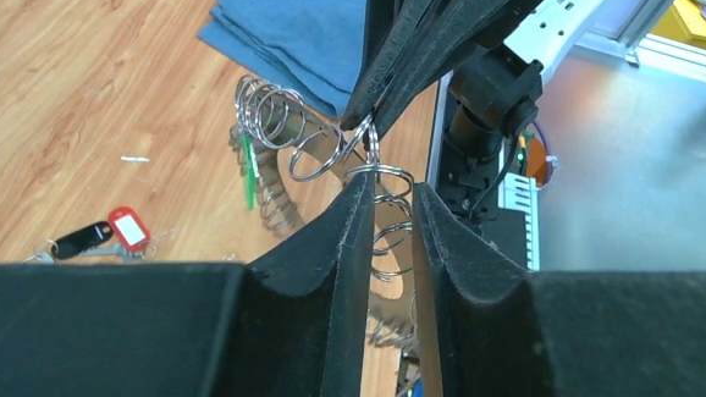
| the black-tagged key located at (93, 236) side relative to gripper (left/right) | Left |
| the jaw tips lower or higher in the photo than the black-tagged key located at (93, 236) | Higher |
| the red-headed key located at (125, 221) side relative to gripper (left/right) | Left |
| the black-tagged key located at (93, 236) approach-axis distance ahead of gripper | 10.6cm |
